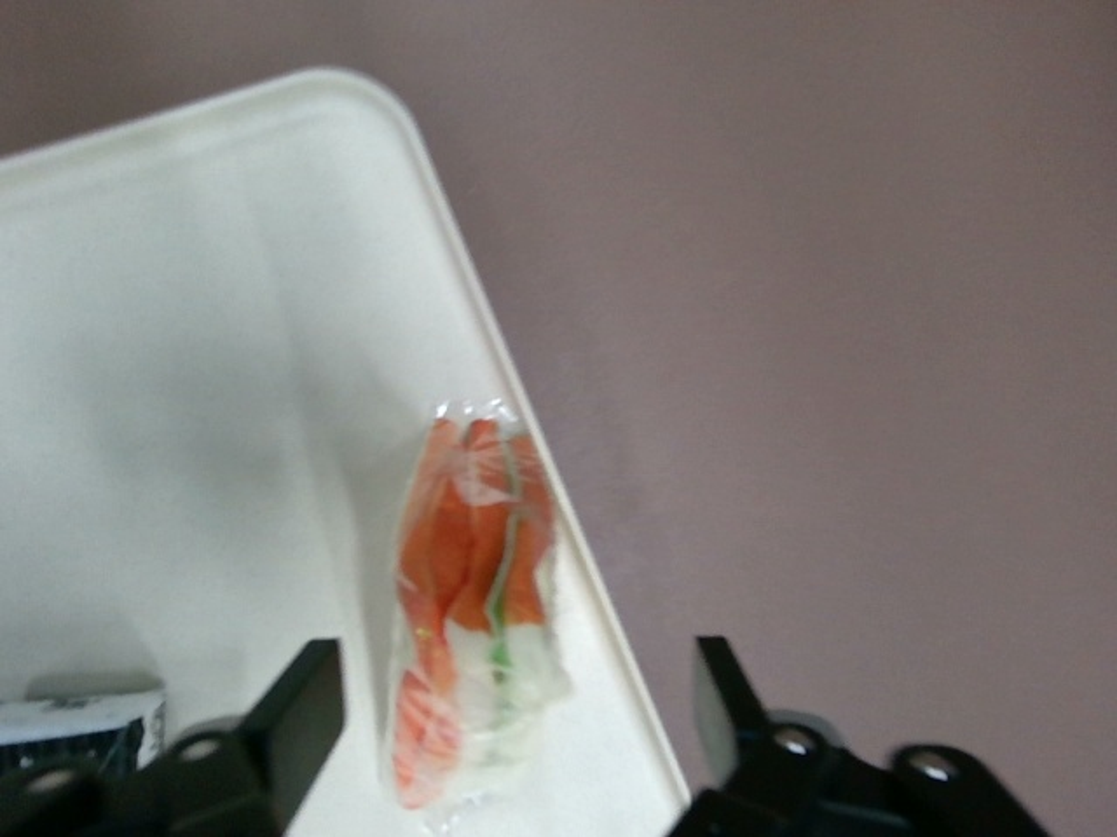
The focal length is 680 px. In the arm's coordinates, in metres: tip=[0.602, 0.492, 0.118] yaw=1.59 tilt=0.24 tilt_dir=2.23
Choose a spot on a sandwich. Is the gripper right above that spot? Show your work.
Sandwich: at (473, 593)
Where the gripper would land: (512, 619)
Error right in the picture ≈ -0.010 m
Error up in the picture ≈ 0.007 m
Picture right, in the arm's axes = (cos(yaw), sin(yaw)) = (cos(1.59), sin(1.59)) = (-0.019, 1.000)
Picture up, in the arm's axes = (-sin(yaw), cos(yaw)) = (-1.000, -0.019)
Move = error right × picture right + error up × picture up = -0.010 × (-0.019, 1.000) + 0.007 × (-1.000, -0.019) = (-0.007, -0.010) m
Goal = tip + move = (0.602, 0.492) + (-0.007, -0.010) = (0.595, 0.482) m
Length of the move = √((-0.007)² + (-0.010)²) = 0.012 m
Lined up (within 0.02 m)? 0.012 < 0.02, so yes
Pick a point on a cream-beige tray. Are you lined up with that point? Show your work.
Cream-beige tray: at (175, 349)
Where the gripper would land: (512, 619)
Error right in the picture ≈ -0.117 m
Error up in the picture ≈ 0.083 m
Picture right, in the arm's axes = (cos(yaw), sin(yaw)) = (cos(1.59), sin(1.59)) = (-0.019, 1.000)
Picture up, in the arm's axes = (-sin(yaw), cos(yaw)) = (-1.000, -0.019)
Move = error right × picture right + error up × picture up = -0.117 × (-0.019, 1.000) + 0.083 × (-1.000, -0.019) = (-0.081, -0.119) m
Goal = tip + move = (0.602, 0.492) + (-0.081, -0.119) = (0.521, 0.373) m
Length of the move = √((-0.081)² + (-0.119)²) = 0.144 m
Lined up (within 0.02 m)? 0.144 ≥ 0.02, so no
